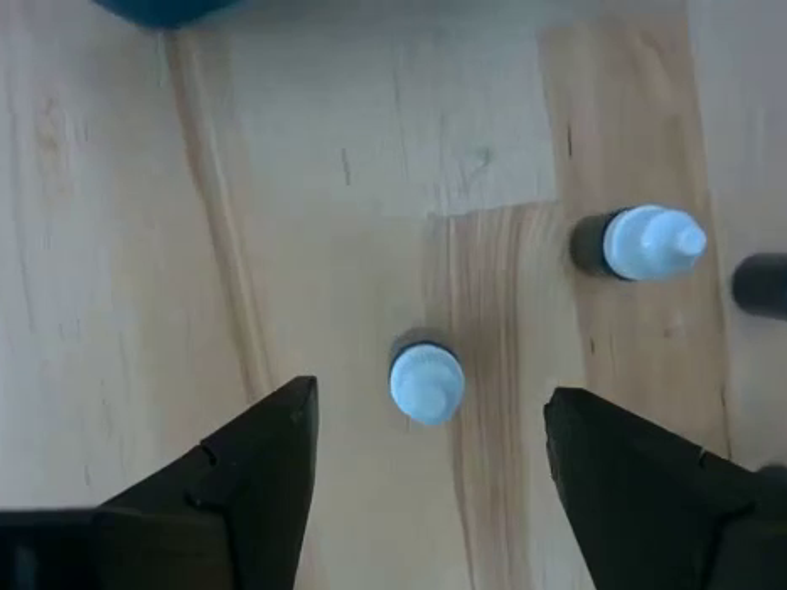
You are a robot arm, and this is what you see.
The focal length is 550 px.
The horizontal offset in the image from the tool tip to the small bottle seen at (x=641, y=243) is 1.8in right.
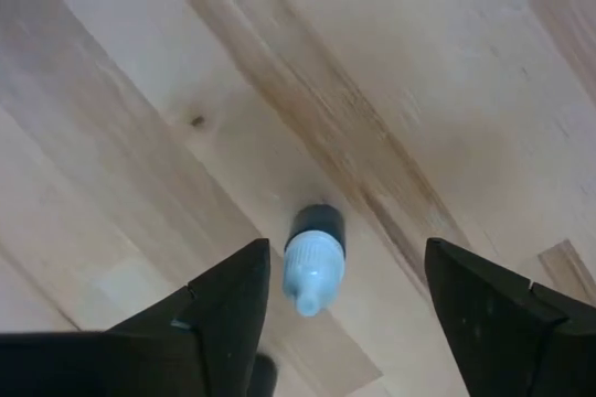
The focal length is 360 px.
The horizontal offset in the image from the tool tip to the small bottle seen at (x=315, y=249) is 0.5in left.
